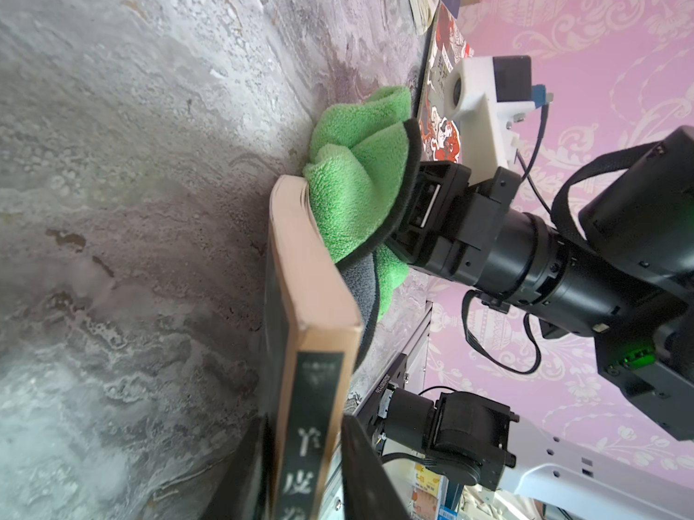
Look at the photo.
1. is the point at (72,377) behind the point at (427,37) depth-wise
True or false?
False.
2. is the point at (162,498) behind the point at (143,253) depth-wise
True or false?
True.
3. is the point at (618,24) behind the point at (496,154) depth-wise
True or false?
True.
